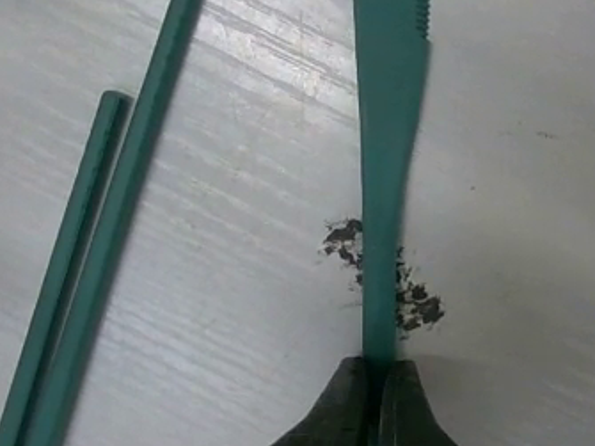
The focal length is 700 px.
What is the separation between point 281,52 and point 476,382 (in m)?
0.078

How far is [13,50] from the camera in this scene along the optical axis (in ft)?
0.489

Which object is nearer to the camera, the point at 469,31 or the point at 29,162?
the point at 469,31

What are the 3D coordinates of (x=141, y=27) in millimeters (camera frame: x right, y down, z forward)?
(-29, -37, 143)

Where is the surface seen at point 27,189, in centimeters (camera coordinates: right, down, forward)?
(-5.5, -0.6, 15.4)

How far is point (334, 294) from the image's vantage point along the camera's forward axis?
0.146 metres

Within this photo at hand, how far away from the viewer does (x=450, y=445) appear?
9.1 centimetres

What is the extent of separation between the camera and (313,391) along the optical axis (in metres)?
0.151

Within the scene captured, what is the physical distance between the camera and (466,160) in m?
0.136

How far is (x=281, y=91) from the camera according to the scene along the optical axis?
0.460 feet

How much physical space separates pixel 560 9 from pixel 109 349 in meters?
0.116

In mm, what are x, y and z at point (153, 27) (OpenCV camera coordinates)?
(-27, -37, 143)

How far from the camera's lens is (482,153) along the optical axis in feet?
0.442

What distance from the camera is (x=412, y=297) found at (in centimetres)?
14.3

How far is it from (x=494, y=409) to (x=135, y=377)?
79 millimetres

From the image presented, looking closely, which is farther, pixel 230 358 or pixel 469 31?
pixel 230 358

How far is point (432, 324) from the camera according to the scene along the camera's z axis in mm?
143

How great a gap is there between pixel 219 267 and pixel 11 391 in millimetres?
56

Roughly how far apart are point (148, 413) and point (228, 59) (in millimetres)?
79

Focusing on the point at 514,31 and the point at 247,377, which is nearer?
the point at 514,31
